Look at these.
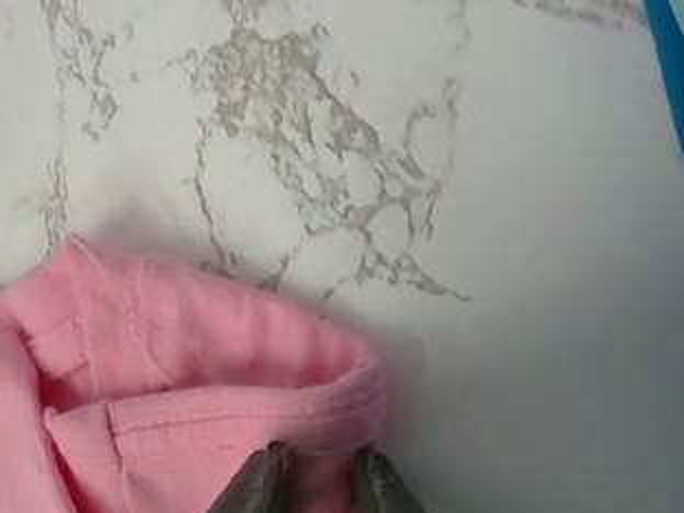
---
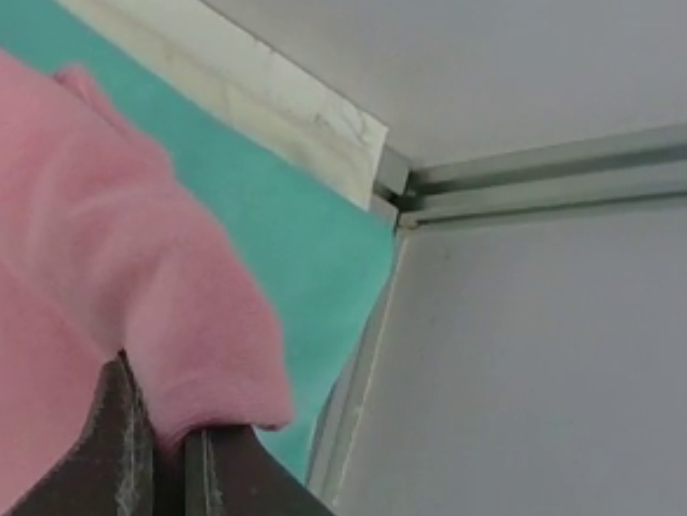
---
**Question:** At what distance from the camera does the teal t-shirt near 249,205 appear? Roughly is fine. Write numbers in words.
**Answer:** forty centimetres

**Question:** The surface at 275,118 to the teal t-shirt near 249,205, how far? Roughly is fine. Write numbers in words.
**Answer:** six centimetres

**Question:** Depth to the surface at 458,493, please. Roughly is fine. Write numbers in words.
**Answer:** forty-eight centimetres

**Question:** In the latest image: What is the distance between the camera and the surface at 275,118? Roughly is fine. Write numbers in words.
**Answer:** forty-three centimetres

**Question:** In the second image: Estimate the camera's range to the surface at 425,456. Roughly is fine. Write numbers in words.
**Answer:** fifty-one centimetres

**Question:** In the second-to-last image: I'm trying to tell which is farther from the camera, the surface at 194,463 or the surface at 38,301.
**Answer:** the surface at 38,301

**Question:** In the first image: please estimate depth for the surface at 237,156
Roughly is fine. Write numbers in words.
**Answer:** seventeen centimetres

